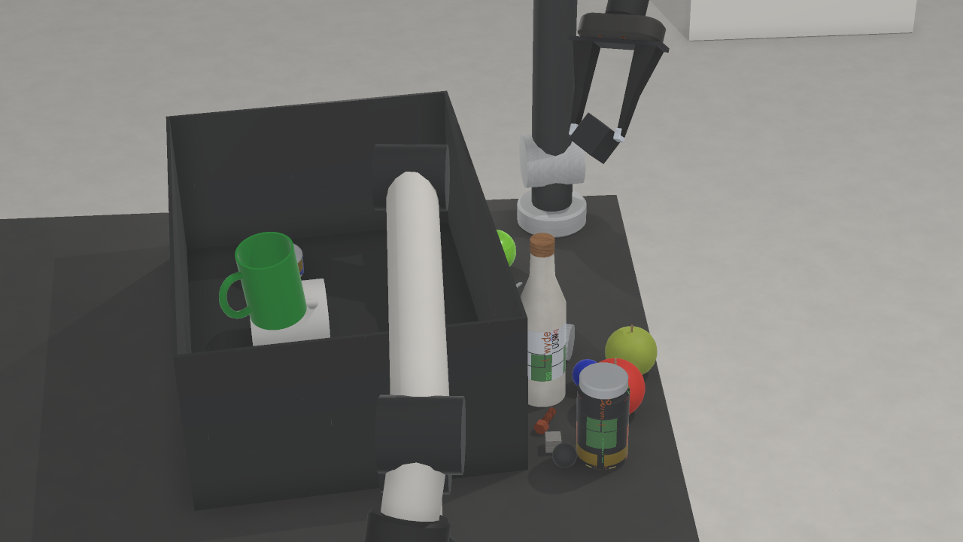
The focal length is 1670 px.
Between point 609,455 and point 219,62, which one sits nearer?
point 609,455

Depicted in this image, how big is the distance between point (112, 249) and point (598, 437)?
0.872 metres

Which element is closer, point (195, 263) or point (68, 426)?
point (68, 426)

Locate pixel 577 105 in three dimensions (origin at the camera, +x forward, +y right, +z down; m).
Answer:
(2.114, 0.121, -0.210)

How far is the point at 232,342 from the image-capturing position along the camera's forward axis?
225.7 centimetres

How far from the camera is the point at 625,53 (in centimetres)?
459.5

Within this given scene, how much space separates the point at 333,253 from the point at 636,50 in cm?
60.1

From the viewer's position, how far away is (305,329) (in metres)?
2.203

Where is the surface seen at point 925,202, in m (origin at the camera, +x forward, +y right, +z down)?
(3.879, 1.031, -0.160)

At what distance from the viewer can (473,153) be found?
4.121m

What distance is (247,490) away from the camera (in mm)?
1964

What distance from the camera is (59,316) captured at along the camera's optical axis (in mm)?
2323

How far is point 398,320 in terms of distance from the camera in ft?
4.960

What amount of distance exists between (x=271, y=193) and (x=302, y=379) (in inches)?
23.68

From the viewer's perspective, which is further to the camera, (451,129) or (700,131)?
(700,131)

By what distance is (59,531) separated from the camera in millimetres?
1939

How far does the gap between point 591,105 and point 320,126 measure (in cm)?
201.5
